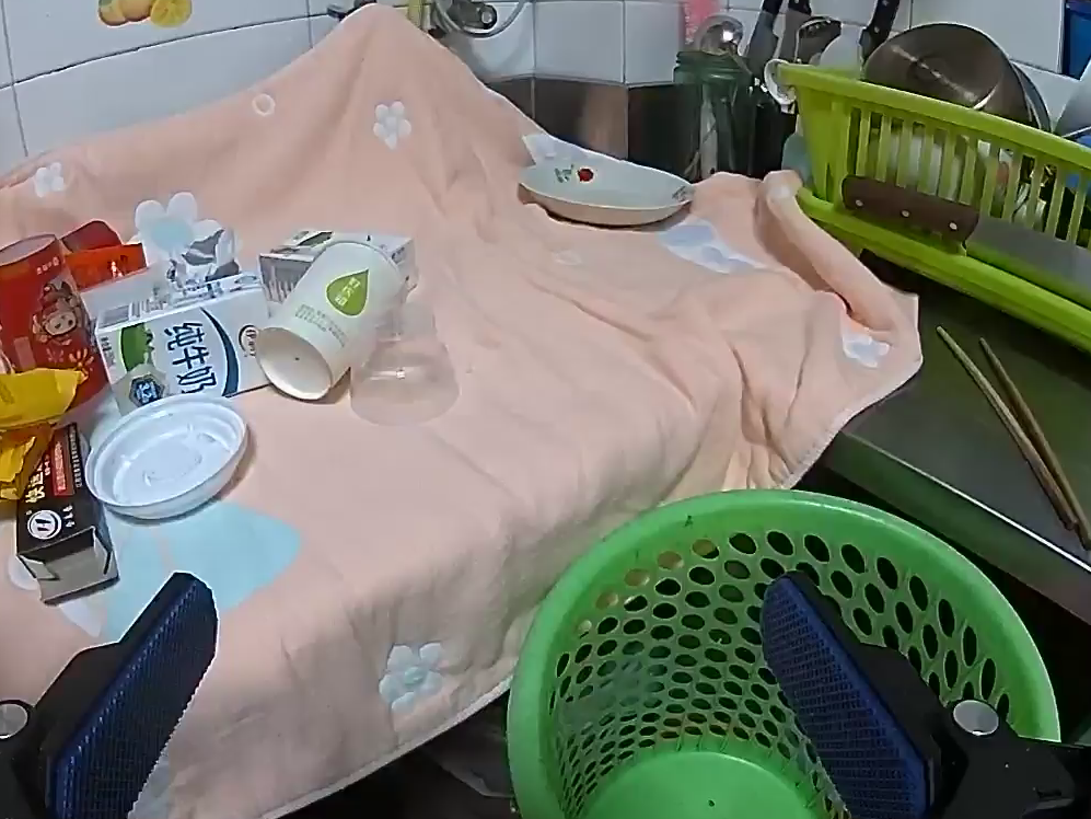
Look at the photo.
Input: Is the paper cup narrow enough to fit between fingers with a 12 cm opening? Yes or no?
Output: Yes.
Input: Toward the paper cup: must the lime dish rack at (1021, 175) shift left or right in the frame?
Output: left
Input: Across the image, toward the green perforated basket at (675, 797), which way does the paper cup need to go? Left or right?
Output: right
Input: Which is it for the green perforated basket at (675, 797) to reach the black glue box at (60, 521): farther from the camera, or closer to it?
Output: closer
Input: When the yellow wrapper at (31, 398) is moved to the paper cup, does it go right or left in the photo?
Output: right
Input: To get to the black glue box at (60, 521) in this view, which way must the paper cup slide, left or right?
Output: left
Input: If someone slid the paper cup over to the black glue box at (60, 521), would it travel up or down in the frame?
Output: down
